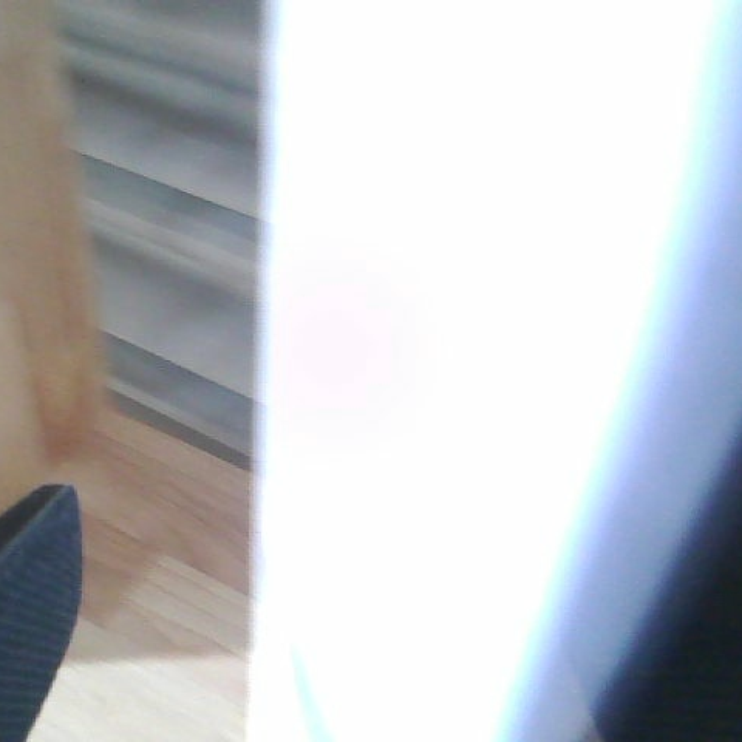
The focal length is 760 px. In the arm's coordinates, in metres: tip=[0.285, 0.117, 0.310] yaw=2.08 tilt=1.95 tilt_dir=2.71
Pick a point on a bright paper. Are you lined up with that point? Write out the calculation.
Bright paper: at (441, 309)
Where the gripper would land if it went straight down: (498, 629)
Gap right in the image ≈ 0.021 m (measured in the arm's xy plane; from this camera angle, the point appears left of the landing spot)
Gap up in the image ≈ -0.038 m (measured in the arm's xy plane; from this camera angle, the point appears above the landing spot)
Image right, in the arm's axes = (cos(yaw), sin(yaw)) = (cos(2.08), sin(2.08)) = (-0.487, 0.873)
Image up, in the arm's axes = (-sin(yaw), cos(yaw)) = (-0.873, -0.487)
Move = gap right * image right + gap up * image up = 0.021 * (-0.487, 0.873) + (-0.038) * (-0.873, -0.487) = (0.023, 0.037) m
New position = tip + move = (0.285, 0.117) + (0.023, 0.037) = (0.308, 0.154) m
Length of the move = sqrt(0.023^2 + 0.037^2) = 0.044 m
Lined up (within 0.02 m)? 0.044 >= 0.02, so no
